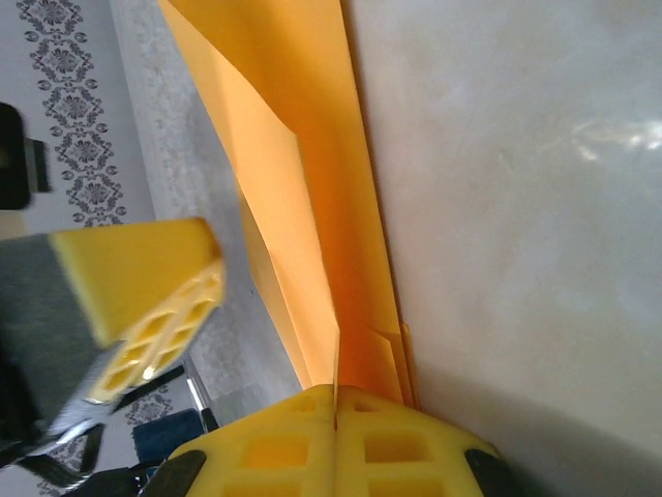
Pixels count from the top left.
the paper @ (300, 125) L-R distance from jaws - Left by 7mm
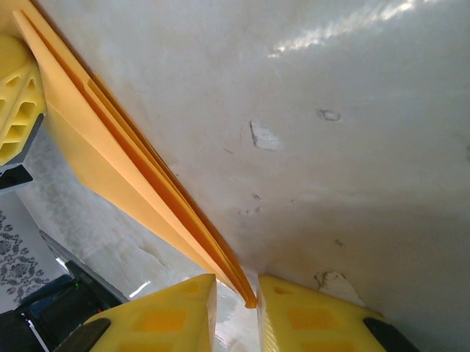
the paper @ (111, 139) L-R distance from jaws - Left by 48mm
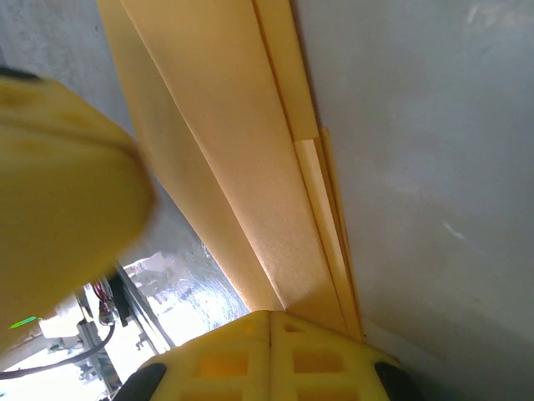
the paper @ (250, 167) L-R distance from jaws - Left by 4mm
